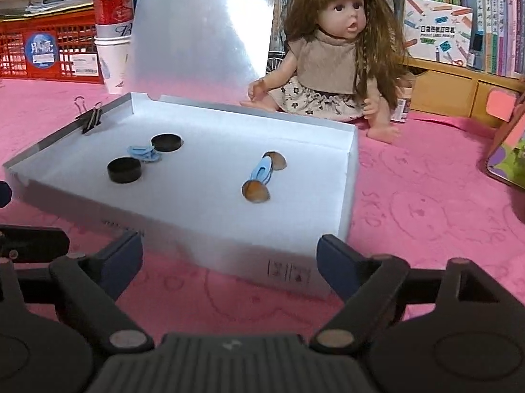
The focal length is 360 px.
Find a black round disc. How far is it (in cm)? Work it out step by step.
Pixel: (166, 142)
Edge pixels: (151, 143), (182, 143)
Span in pixels = 182 − 151 = 31 px
True span ≈ 3.5 cm
Depth = focal length × true span ÷ span in pixels = 360 × 3.5 ÷ 31 = 40.6 cm
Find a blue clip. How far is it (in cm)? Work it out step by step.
Pixel: (143, 152)
Edge pixels: (128, 153), (159, 153)
Span in pixels = 159 − 128 = 31 px
True span ≈ 3.3 cm
Depth = focal length × true span ÷ span in pixels = 360 × 3.3 ÷ 31 = 38.3 cm
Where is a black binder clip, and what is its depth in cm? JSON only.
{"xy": [90, 116], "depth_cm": 39.6}
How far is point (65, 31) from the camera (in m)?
0.617
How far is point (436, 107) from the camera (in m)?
0.502
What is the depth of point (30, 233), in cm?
16.2
